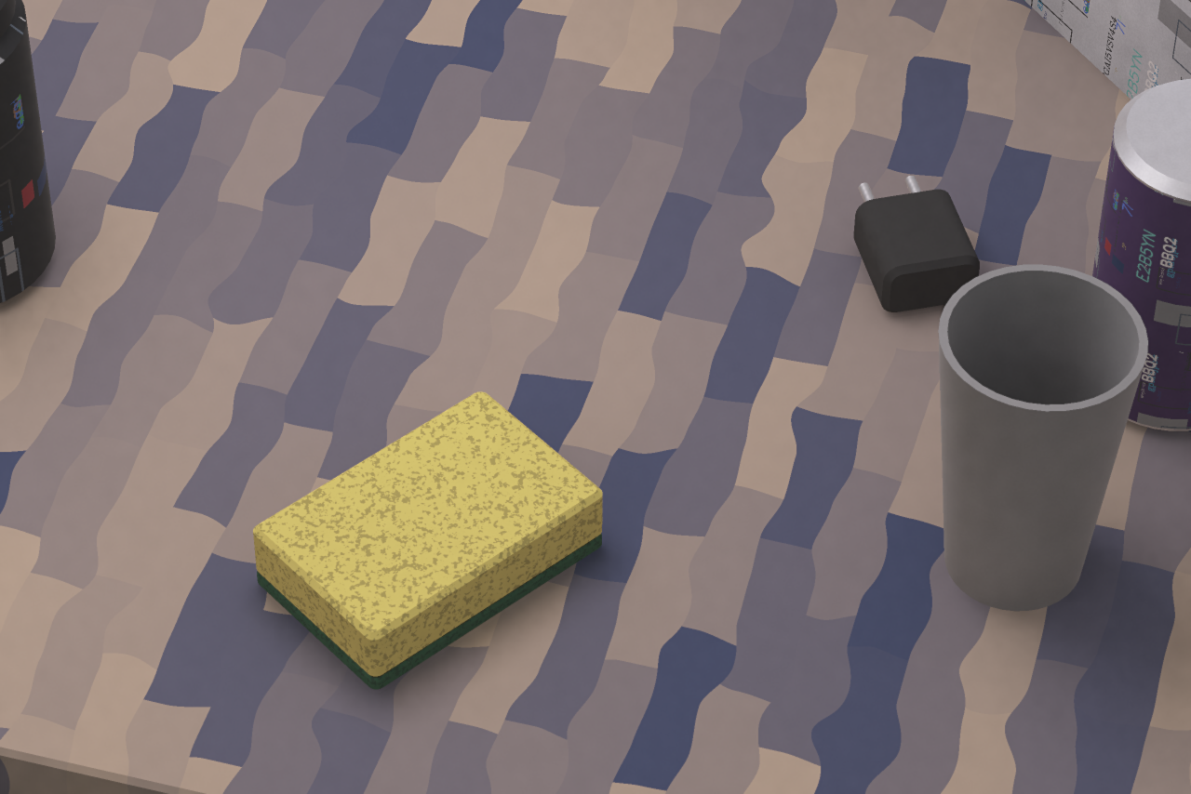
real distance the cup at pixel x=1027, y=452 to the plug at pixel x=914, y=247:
0.2 m.
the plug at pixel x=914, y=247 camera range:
1.4 m.
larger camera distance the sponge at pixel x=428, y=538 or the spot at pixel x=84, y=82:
The spot at pixel x=84, y=82.
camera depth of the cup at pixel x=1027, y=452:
1.2 m.
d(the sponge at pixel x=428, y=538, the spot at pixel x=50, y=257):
0.2 m.
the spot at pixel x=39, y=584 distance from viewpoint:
1.3 m.
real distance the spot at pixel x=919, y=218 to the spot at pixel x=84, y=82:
0.3 m.
